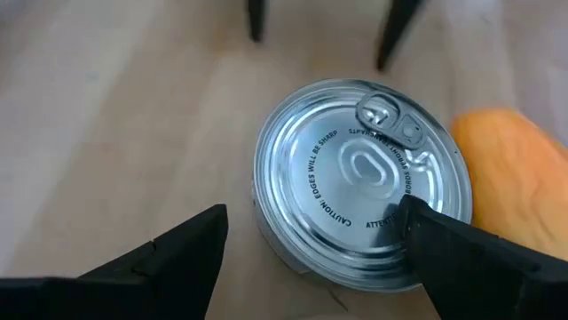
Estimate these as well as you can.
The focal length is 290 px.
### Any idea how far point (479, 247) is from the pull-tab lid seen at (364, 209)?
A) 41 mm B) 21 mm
A

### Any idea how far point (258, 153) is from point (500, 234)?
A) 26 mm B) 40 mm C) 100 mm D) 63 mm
C

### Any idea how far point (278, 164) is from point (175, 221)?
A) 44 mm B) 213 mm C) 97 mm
A

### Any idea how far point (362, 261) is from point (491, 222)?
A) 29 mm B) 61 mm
B

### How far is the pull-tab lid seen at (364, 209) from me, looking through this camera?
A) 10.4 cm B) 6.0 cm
A

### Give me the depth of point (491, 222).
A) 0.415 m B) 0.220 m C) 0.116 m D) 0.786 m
C

